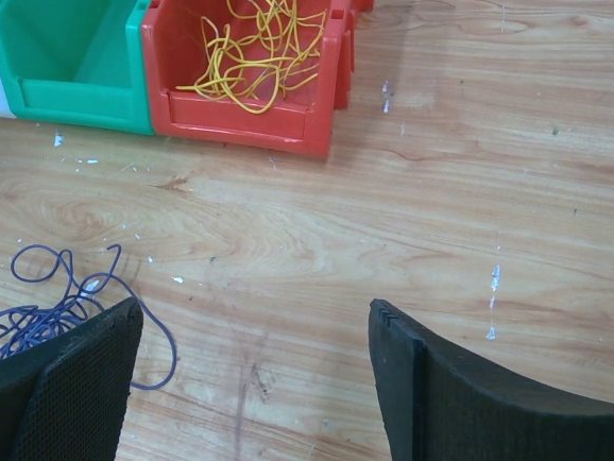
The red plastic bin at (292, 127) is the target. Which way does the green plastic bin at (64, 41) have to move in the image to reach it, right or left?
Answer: right
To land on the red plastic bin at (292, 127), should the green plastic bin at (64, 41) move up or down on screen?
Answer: down
